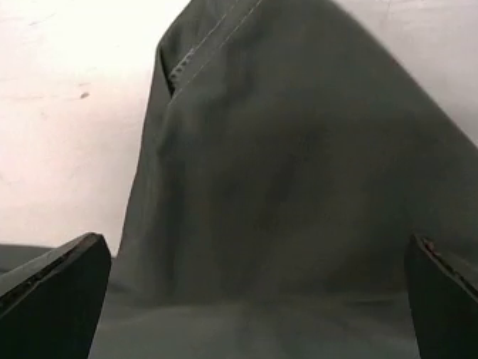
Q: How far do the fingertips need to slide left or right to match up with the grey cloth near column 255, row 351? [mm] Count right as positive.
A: -4
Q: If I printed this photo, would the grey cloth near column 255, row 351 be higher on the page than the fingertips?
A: no
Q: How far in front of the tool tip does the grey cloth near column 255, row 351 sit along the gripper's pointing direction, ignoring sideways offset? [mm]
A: 17
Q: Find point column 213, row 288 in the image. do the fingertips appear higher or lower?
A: higher
